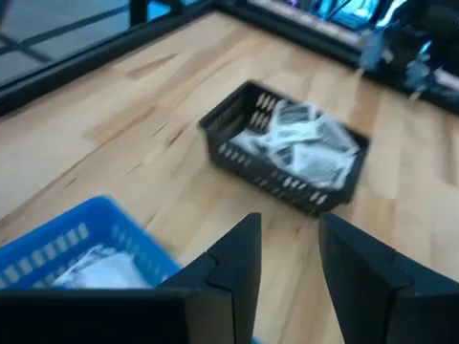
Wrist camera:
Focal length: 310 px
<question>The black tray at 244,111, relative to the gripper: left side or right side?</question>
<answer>Left.</answer>
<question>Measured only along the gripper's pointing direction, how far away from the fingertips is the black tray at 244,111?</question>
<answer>28.4cm more.</answer>
